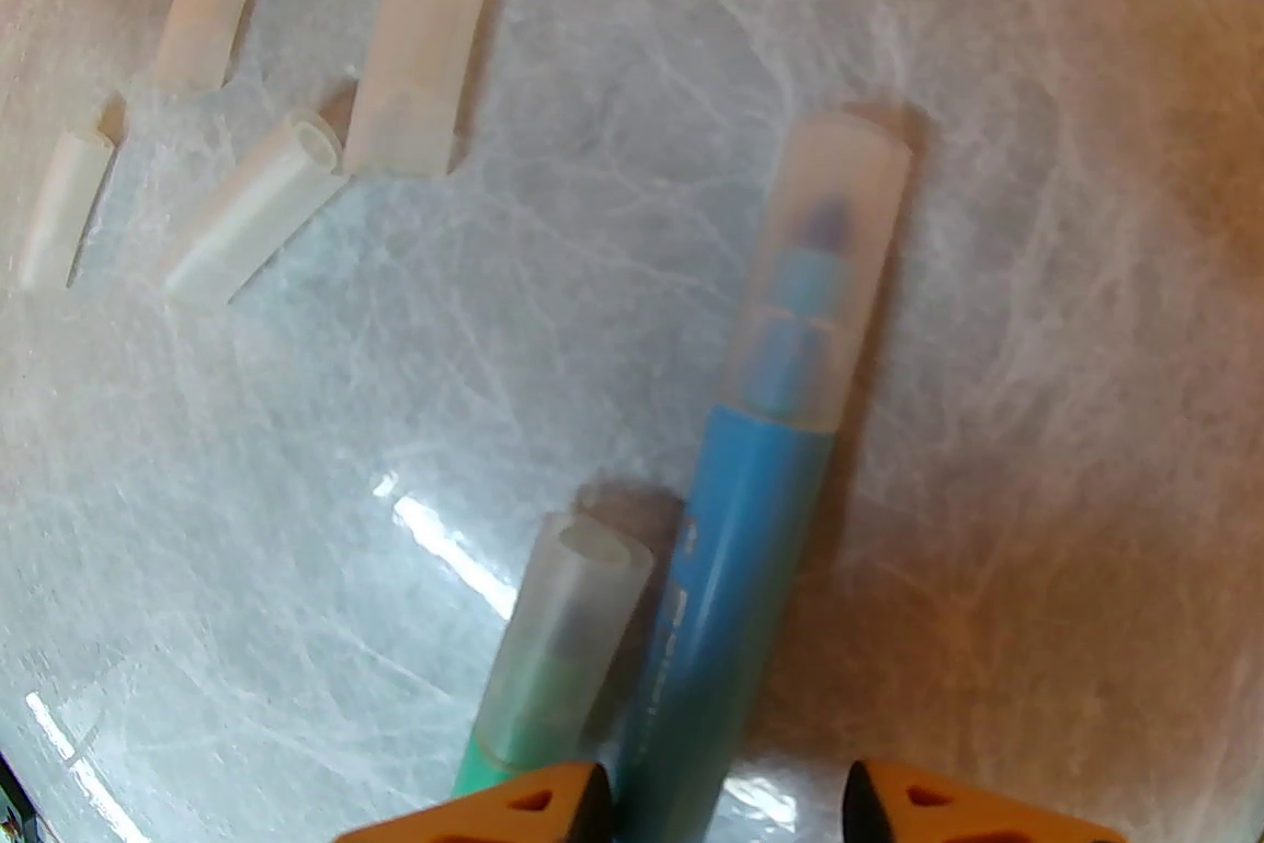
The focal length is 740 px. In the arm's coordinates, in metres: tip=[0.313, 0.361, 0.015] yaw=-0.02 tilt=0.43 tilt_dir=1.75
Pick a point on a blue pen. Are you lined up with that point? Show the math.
Blue pen: pixel (746, 505)
Going straight down, the gripper lands at: (723, 769)
Gap right in the image ≈ 0.002 m
Gap up in the image ≈ 0.037 m
Image right, in the arm's axes = (cos(yaw), sin(yaw)) = (cos(-0.02), sin(-0.02)) = (1.000, -0.020)
Image up, in the arm's axes = (-sin(yaw), cos(yaw)) = (0.020, 1.000)
Move = gap right × image right + gap up × image up = 0.002 × (1.000, -0.020) + 0.037 × (0.020, 1.000) = (0.003, 0.037) m
Goal = tip + move = (0.313, 0.361) + (0.003, 0.037) = (0.316, 0.398) m
Distance to move = √(0.003² + 0.037²) = 0.037 m
Lined up (within 0.02 m)? 0.037 ≥ 0.02, so no
